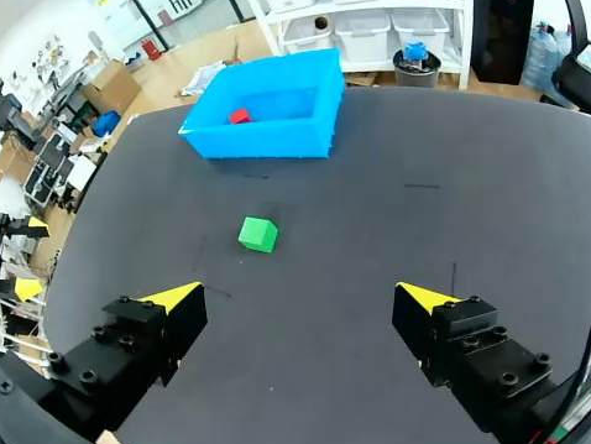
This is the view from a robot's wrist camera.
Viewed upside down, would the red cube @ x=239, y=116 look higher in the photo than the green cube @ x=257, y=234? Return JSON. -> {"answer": "no"}
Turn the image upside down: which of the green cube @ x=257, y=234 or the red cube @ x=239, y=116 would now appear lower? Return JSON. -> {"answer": "the red cube"}
